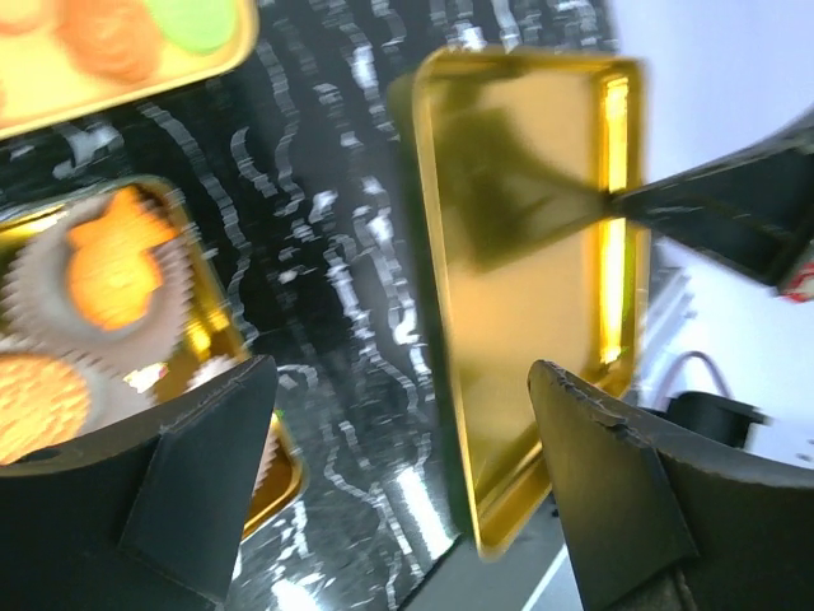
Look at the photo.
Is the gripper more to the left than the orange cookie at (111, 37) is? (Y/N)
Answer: N
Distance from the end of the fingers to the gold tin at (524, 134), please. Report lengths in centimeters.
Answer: 12 cm from the fingertips.
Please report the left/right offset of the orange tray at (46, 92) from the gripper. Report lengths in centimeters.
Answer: Maybe 16 cm left.
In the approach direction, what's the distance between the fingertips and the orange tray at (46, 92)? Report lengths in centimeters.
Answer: Around 13 cm forward.
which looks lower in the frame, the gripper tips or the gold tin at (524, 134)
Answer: The gripper tips are lower in the frame.
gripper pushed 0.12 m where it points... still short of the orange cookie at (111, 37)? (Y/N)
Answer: Y
